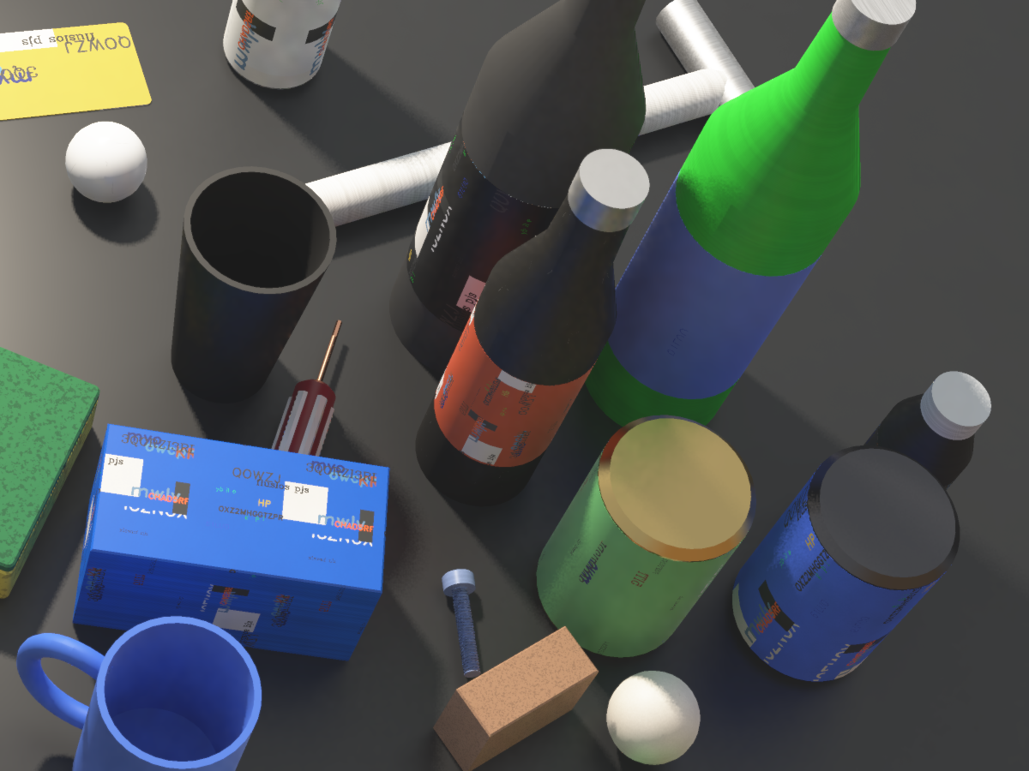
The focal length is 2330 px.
depth of the mug at (153,696)
(A) 678 mm
(B) 1017 mm
(C) 1527 mm
(D) 2292 mm
=> (B)
Please determine how far apart the bottle at (532,340) and the box at (233,541) are.
(A) 334 mm
(B) 155 mm
(C) 72 mm
(D) 720 mm
=> (B)
Depth to the spot at (536,271), please.
(A) 485 mm
(B) 998 mm
=> (B)
What's the camera depth reading for the box at (233,541)?
(A) 631 mm
(B) 1003 mm
=> (B)
What's the depth to the bottle at (532,340)?
(A) 1857 mm
(B) 552 mm
(C) 3406 mm
(D) 1012 mm
=> (D)
i need the depth for the spot at (884,532)
(A) 560 mm
(B) 1050 mm
=> (B)
